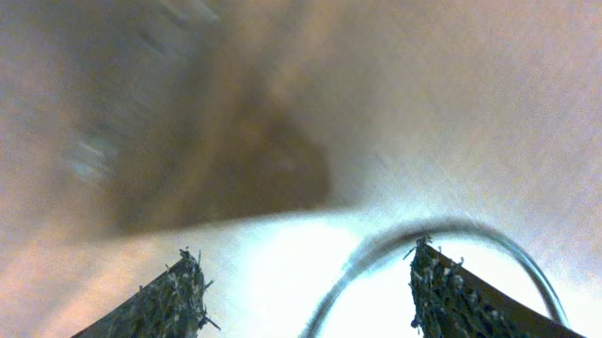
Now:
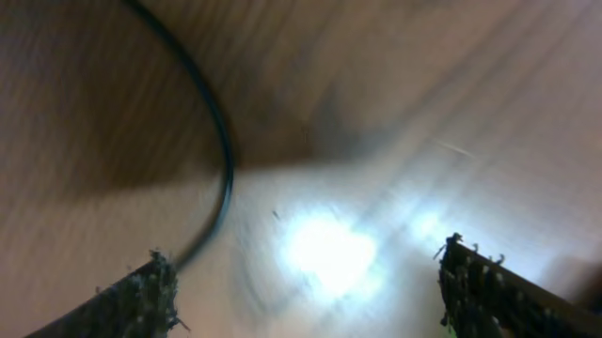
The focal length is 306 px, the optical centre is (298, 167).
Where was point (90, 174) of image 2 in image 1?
out of view
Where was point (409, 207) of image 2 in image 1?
out of view
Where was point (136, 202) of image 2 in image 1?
out of view
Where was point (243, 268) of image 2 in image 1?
out of view
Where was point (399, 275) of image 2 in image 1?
out of view
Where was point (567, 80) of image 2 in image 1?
out of view
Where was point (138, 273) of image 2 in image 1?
on the gripper
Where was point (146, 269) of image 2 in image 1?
on the gripper
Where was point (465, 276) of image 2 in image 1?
on the gripper
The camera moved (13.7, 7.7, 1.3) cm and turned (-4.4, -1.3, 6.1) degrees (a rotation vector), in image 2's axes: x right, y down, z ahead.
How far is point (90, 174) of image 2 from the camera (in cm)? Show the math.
In image 1: out of view, so can't triangulate
Depth by eye: about 13.5 cm
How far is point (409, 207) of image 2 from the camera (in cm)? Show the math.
In image 1: out of view, so can't triangulate
Depth by eye: about 15.3 cm
